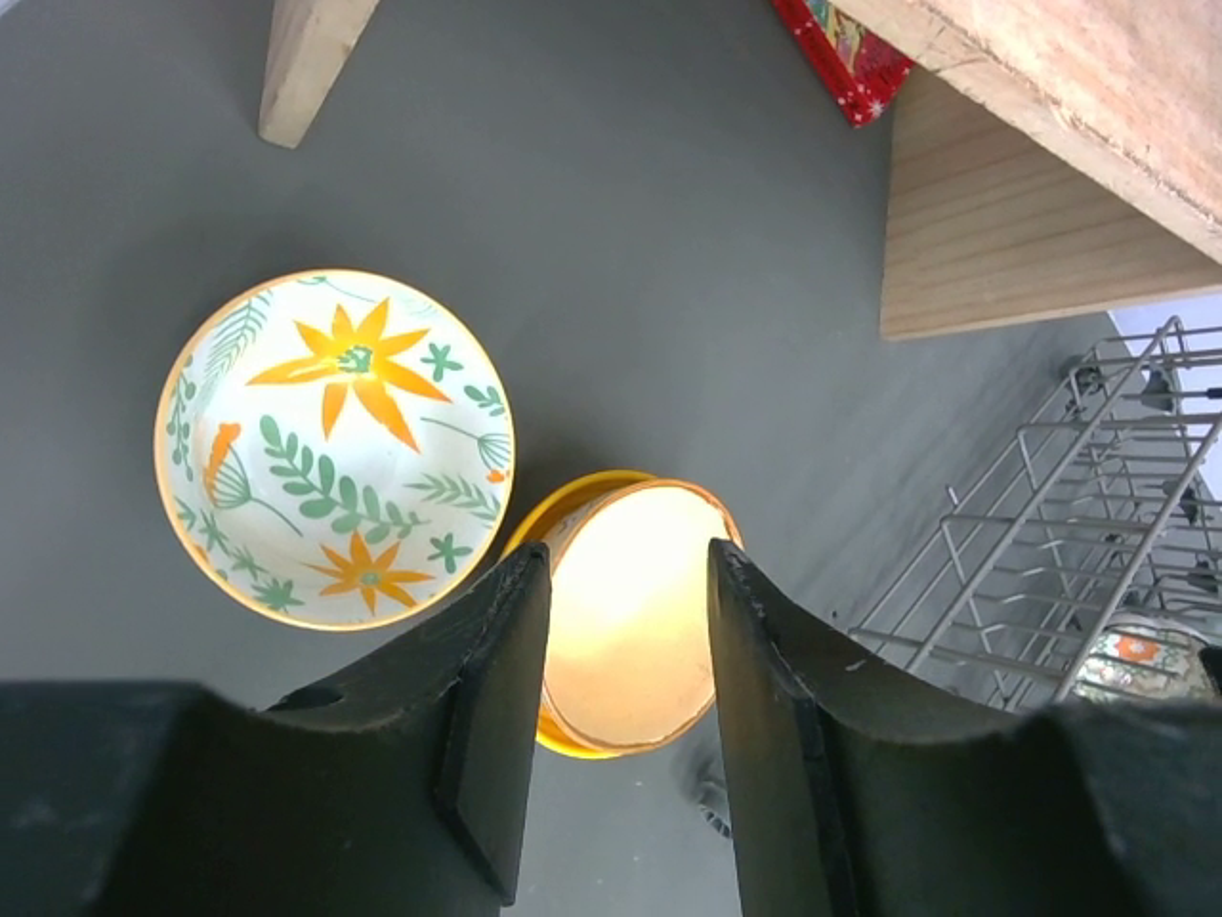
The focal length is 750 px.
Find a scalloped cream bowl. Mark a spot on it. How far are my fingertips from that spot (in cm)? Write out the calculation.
Where the fingertips would meet: pixel (625, 555), depth: about 14.9 cm
Scalloped cream bowl: pixel (333, 449), depth: about 28.9 cm
Forward = object depth - fingertip depth = 28.9 - 14.9 = 14.0 cm
Right of the fingertips: about -11.3 cm
Down from the fingertips: about -2.3 cm
Total distance = sqrt(forward^2 + right^2 + down^2) = sqrt(14.0^2 + (-11.3)^2 + (-2.3)^2) = 18.1 cm
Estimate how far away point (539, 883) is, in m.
0.361
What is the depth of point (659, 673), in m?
0.319
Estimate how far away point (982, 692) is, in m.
0.563
